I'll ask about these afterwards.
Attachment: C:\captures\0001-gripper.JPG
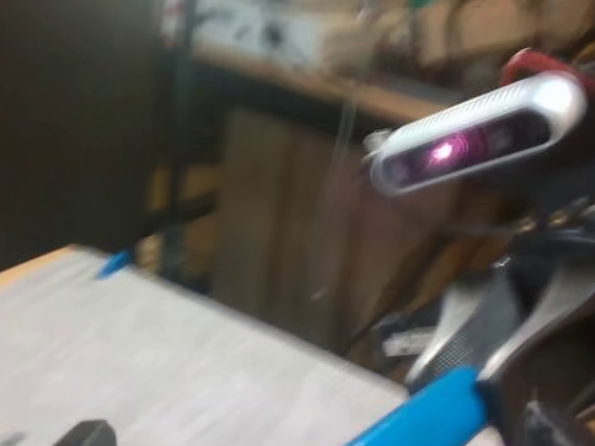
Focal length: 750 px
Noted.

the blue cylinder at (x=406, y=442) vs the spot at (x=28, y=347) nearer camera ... the blue cylinder at (x=406, y=442)
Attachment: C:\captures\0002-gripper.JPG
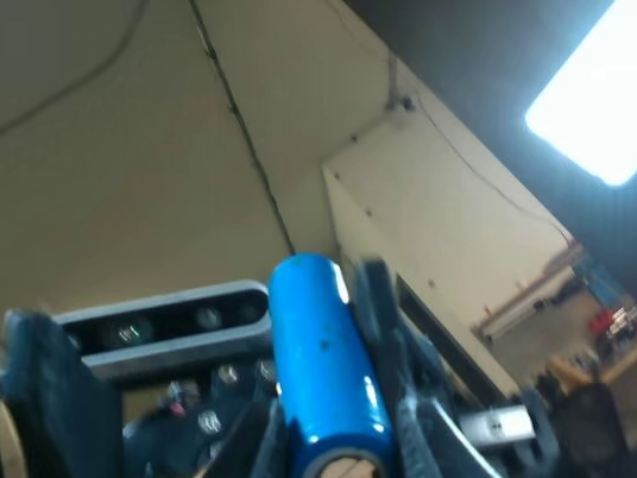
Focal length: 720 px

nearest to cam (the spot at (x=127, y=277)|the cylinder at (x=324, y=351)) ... the cylinder at (x=324, y=351)
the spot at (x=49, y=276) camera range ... 307.0 cm
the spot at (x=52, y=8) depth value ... 230.2 cm
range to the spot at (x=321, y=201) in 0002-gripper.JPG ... 391.8 cm
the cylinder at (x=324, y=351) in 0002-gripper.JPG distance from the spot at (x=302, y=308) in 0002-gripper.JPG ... 1.4 cm
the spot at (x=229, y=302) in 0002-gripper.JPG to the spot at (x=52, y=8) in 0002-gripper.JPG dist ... 231.7 cm
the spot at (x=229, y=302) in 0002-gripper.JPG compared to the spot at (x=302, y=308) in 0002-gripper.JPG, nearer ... the spot at (x=302, y=308) in 0002-gripper.JPG
